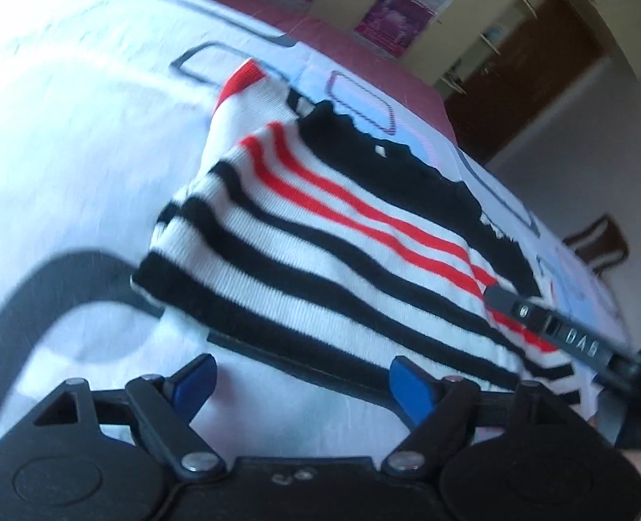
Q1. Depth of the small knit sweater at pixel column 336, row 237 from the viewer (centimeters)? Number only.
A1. 21

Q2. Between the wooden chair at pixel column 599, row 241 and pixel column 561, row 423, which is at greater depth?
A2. wooden chair at pixel column 599, row 241

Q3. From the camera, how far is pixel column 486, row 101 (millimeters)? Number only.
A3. 2886

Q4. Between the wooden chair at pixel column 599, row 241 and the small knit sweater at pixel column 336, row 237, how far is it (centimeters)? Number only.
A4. 268

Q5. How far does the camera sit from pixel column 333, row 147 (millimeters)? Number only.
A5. 282

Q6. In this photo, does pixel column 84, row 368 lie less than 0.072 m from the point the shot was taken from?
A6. No.

